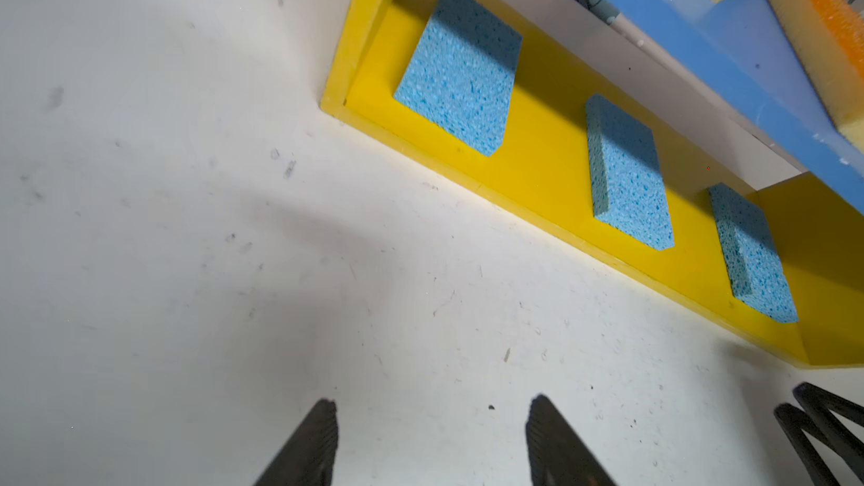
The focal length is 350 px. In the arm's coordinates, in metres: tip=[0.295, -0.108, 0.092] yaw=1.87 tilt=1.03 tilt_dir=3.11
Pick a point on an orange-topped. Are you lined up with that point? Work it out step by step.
Orange-topped: pixel (822, 35)
Where the gripper would land if it went straight down: (345, 408)
Offset right in the image ~ 0.192 m
Offset up in the image ~ 0.162 m
Image right, in the arm's axes = (cos(yaw), sin(yaw)) = (cos(1.87), sin(1.87)) = (-0.295, 0.956)
Image up, in the arm's axes = (-sin(yaw), cos(yaw)) = (-0.956, -0.295)
Move = offset right * image right + offset up * image up = 0.192 * (-0.295, 0.956) + 0.162 * (-0.956, -0.295) = (-0.212, 0.136) m
New position = tip + move = (0.295, -0.108) + (-0.212, 0.136) = (0.083, 0.028) m
Length of the move = sqrt((-0.212)**2 + 0.136**2) = 0.252 m
Lined up (within 0.02 m)? 0.252 >= 0.02, so no
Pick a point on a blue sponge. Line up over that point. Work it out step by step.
Blue sponge: pixel (455, 87)
Where the gripper would land if it went straight down: (345, 408)
Offset right in the image ~ 0.045 m
Offset up in the image ~ 0.174 m
Image right, in the arm's axes = (cos(yaw), sin(yaw)) = (cos(1.87), sin(1.87)) = (-0.295, 0.956)
Image up, in the arm's axes = (-sin(yaw), cos(yaw)) = (-0.956, -0.295)
Move = offset right * image right + offset up * image up = 0.045 * (-0.295, 0.956) + 0.174 * (-0.956, -0.295) = (-0.180, -0.008) m
New position = tip + move = (0.295, -0.108) + (-0.180, -0.008) = (0.115, -0.116) m
Length of the move = sqrt((-0.180)**2 + (-0.008)**2) = 0.180 m
Already lined up (within 0.02 m)? 0.180 >= 0.02, so no
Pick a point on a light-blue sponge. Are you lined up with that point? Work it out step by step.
Light-blue sponge: pixel (759, 286)
Where the gripper would land if it went straight down: (345, 408)
Offset right in the image ~ 0.371 m
Offset up in the image ~ 0.090 m
Image right, in the arm's axes = (cos(yaw), sin(yaw)) = (cos(1.87), sin(1.87)) = (-0.295, 0.956)
Image up, in the arm's axes = (-sin(yaw), cos(yaw)) = (-0.956, -0.295)
Move = offset right * image right + offset up * image up = 0.371 * (-0.295, 0.956) + 0.090 * (-0.956, -0.295) = (-0.195, 0.328) m
New position = tip + move = (0.295, -0.108) + (-0.195, 0.328) = (0.100, 0.220) m
Length of the move = sqrt((-0.195)**2 + 0.328**2) = 0.382 m
Lined up (within 0.02 m)? 0.382 >= 0.02, so no
